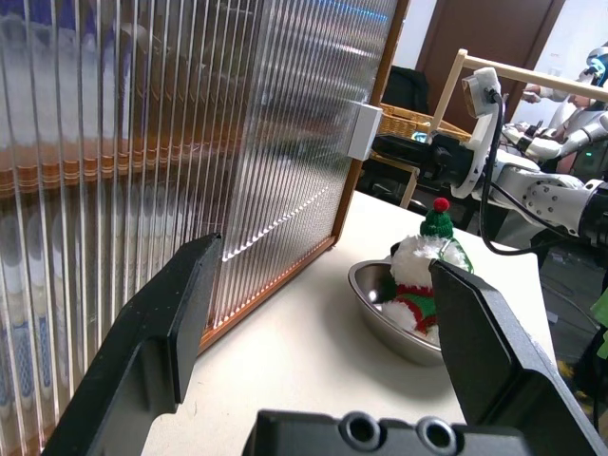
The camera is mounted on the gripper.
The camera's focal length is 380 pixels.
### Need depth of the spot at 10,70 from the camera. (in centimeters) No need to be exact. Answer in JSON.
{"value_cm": 10}

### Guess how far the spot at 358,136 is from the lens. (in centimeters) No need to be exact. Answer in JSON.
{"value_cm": 38}

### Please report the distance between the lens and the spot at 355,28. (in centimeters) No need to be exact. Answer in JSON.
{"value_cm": 29}

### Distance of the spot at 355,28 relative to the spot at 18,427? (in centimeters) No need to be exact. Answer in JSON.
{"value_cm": 32}

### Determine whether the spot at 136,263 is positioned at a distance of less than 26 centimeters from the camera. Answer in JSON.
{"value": true}

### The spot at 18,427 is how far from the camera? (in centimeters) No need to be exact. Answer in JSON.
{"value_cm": 15}

